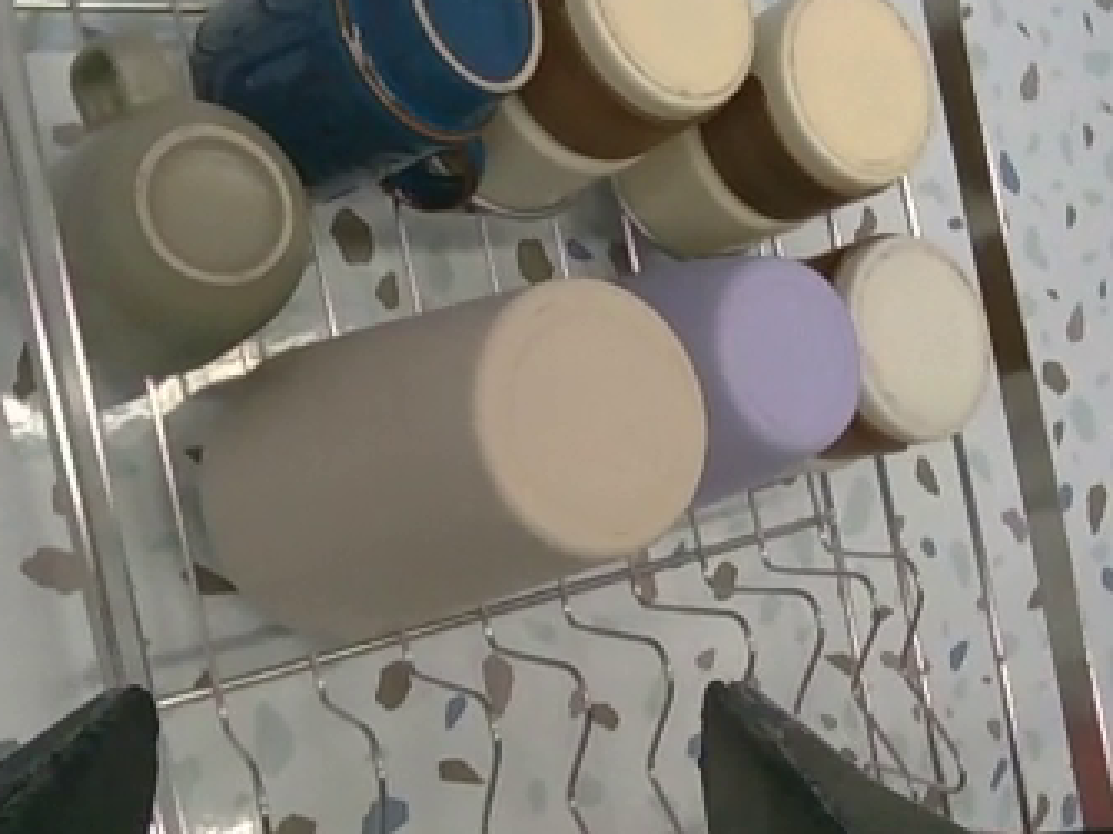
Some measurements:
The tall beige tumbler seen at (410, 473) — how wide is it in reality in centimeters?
approximately 6.5 centimetres
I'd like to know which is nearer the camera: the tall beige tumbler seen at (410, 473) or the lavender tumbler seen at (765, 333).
the tall beige tumbler
